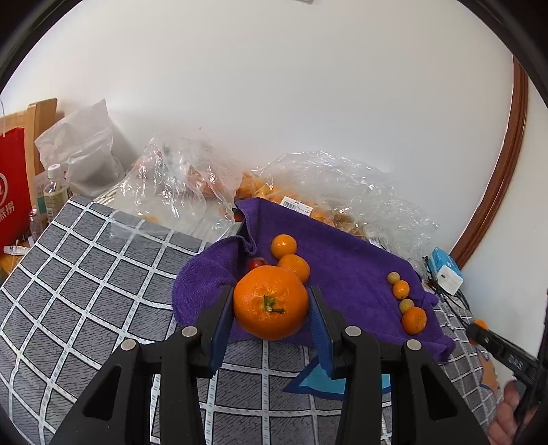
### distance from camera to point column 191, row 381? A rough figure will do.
about 5 centimetres

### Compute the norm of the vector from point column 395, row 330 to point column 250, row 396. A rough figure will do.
about 21 centimetres

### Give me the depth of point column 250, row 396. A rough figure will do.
about 13 centimetres

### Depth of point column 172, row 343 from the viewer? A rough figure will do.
about 7 centimetres

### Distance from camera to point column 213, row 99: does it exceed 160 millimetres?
yes

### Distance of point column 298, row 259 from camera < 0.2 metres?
no

